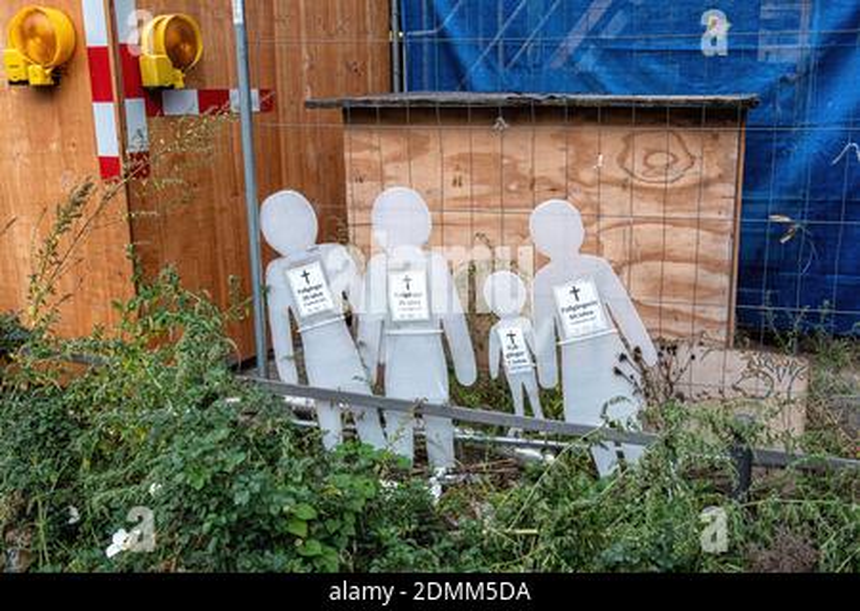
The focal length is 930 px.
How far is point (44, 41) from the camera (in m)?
3.746
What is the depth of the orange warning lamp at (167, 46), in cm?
377.0
